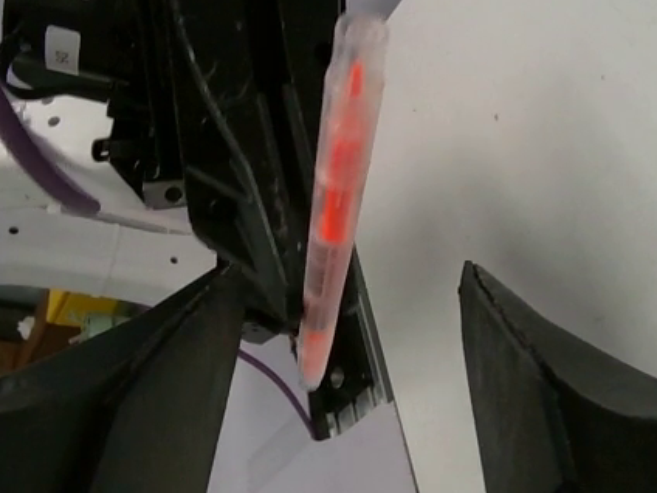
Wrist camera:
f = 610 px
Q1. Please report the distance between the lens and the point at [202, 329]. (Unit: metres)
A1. Approximately 0.11 m.

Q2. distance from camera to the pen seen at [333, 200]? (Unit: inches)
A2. It's 4 in away.

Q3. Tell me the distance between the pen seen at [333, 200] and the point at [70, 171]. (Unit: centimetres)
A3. They're about 28 cm apart.

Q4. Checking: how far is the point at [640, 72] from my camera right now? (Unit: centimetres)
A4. Around 39 cm.

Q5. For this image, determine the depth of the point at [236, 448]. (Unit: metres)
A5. 0.75 m.

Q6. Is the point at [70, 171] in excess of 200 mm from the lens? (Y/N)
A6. Y.

